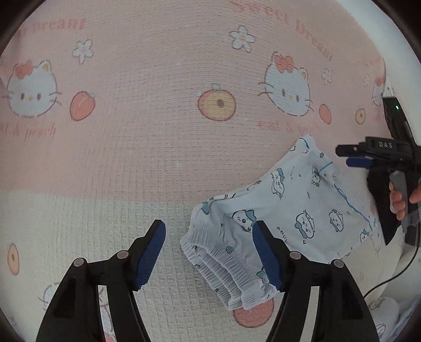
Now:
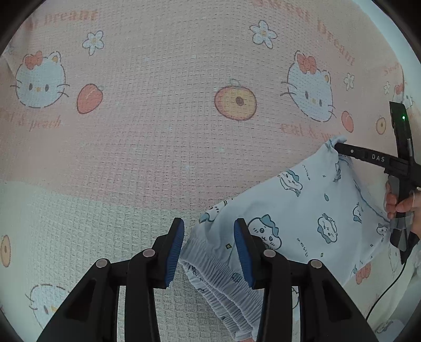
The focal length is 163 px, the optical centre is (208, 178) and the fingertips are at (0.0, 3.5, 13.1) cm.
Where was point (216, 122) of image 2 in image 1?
[200, 123]
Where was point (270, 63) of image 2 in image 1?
[248, 66]
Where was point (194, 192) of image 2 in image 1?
[184, 185]
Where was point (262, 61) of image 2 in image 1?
[241, 64]
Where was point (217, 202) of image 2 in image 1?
[205, 193]
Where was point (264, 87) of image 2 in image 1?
[243, 89]
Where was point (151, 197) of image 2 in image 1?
[149, 193]
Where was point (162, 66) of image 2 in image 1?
[149, 74]
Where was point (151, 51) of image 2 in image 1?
[138, 59]
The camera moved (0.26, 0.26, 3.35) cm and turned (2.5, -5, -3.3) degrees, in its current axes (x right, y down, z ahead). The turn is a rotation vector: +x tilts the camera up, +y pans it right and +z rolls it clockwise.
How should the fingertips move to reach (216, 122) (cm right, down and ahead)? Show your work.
Same point in image 1: (200, 123)
Lens distortion: small
With the camera's turn undone = (200, 123) rotated by (-2.5, 5, 3.3) degrees = (217, 131)
Parallax in y = 131 − 122 = 9 px, too small to triangulate
Depth by eye ≈ 21.7 cm
Right of the camera ≈ 1.1 cm
Down from the camera ≈ -7.8 cm
From the fingertips = (right, down, depth) − fingertips = (1.1, -7.8, 21.7) − (0.0, 3.5, 13.1) = (1.1, -11.3, 8.6) cm
Between the fingers? no
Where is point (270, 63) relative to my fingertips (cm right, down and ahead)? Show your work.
Same point in image 1: (248, 66)
Lens distortion: too large to triangulate
Depth by eye ≈ 21.0 cm
Right of the camera ≈ 10.5 cm
Down from the camera ≈ -19.6 cm
From the fingertips = (right, down, depth) − fingertips = (10.5, -19.6, 21.0) − (0.0, 3.5, 13.1) = (10.5, -23.1, 7.9) cm
Between the fingers? no
